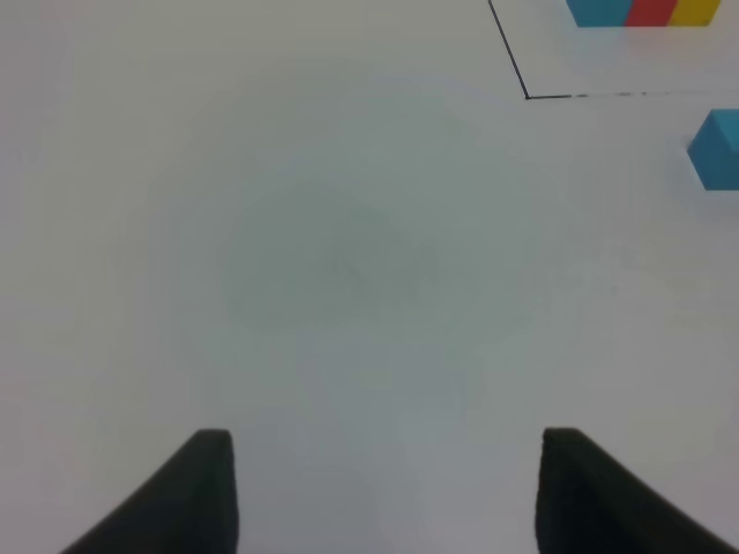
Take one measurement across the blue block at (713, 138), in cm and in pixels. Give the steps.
True size ~ 5.6 cm
Opposite edges: (713, 110), (713, 189)
Size in the image = 189 - 110 = 79 px
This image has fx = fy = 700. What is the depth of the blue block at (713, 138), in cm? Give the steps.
Distance = focal length * true size / size in the image = 700 * 5.6 / 79 = 49.6 cm
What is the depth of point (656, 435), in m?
0.389
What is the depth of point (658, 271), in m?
0.458
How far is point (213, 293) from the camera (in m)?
0.420
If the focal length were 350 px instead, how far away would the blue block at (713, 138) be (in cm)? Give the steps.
Distance = focal length * true size / size in the image = 350 * 5.6 / 79 = 24.8 cm
